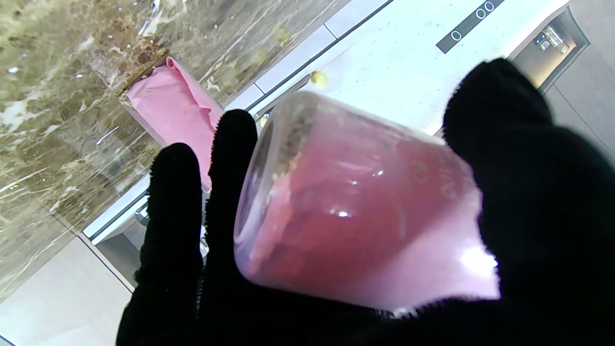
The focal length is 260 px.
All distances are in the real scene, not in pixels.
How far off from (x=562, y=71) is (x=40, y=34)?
112.0 centimetres

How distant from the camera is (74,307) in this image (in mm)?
521

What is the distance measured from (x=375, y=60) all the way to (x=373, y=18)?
112mm

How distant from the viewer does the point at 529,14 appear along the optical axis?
29.18 inches

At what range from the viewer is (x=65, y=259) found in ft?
1.708

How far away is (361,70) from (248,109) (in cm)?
29.5

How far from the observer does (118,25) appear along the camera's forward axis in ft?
0.494

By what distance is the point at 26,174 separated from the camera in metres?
0.200

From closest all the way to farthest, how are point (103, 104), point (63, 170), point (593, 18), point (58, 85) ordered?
1. point (58, 85)
2. point (103, 104)
3. point (63, 170)
4. point (593, 18)

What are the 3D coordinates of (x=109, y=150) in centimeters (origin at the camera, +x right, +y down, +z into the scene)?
(-20.1, -2.3, 27.8)

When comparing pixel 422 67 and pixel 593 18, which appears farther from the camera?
pixel 593 18

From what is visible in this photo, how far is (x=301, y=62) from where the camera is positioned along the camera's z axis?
0.624 metres

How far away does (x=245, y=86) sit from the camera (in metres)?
0.466

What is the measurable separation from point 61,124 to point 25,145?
2.5 cm

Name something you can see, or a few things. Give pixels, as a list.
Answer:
- pink cup (355,212)

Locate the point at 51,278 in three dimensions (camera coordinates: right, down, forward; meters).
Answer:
(-0.491, 0.211, 0.513)

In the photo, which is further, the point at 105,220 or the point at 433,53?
the point at 433,53

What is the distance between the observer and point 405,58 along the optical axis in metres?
0.667
